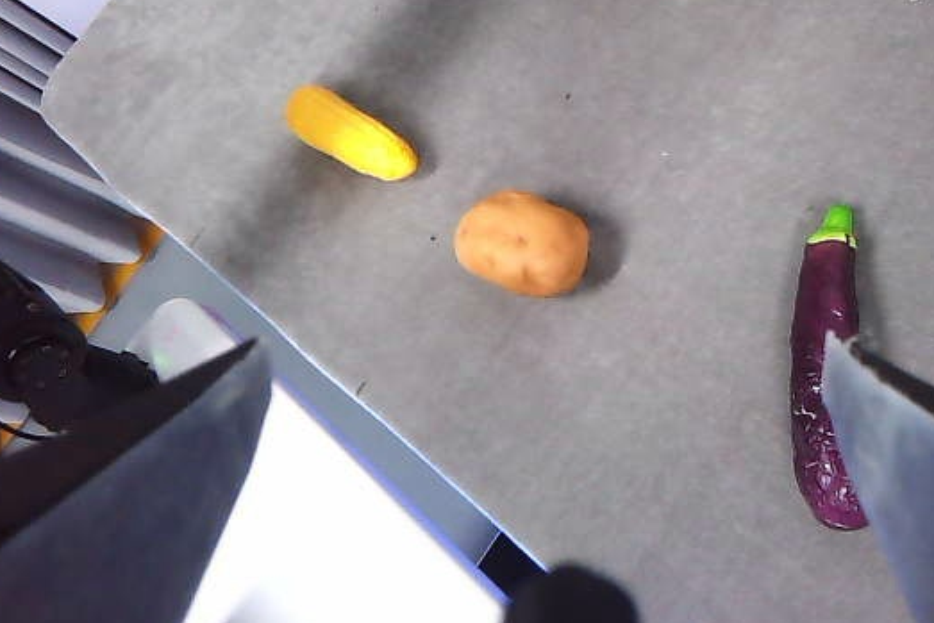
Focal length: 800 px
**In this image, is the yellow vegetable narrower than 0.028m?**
no

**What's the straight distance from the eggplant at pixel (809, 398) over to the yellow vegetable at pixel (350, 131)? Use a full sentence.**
A string stretched from the eggplant to the yellow vegetable would measure 0.368m.

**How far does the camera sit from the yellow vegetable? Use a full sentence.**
In this image, the depth of the yellow vegetable is roughly 0.591m.

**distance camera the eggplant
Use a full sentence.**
The camera depth at the eggplant is 0.400m.

